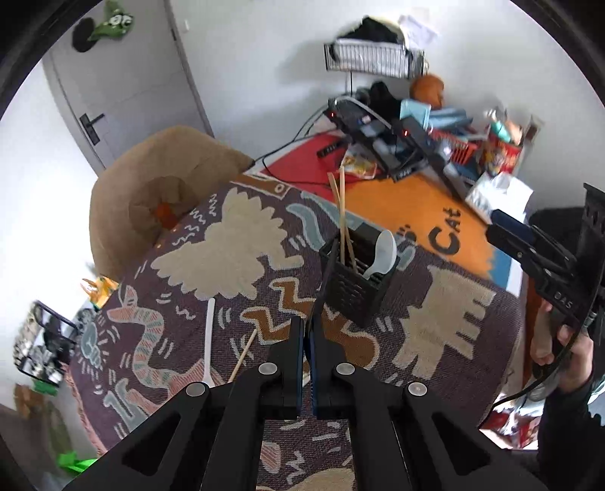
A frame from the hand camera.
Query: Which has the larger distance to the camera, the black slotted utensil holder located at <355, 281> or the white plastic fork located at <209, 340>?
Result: the white plastic fork
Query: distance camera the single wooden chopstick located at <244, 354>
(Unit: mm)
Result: 301 mm
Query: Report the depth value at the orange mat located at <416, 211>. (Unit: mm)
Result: 418 mm
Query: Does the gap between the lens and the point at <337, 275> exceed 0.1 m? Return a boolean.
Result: true
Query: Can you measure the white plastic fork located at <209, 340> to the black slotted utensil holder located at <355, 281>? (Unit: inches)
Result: 9.2 in
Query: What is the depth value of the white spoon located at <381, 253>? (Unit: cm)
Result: 20.6 cm
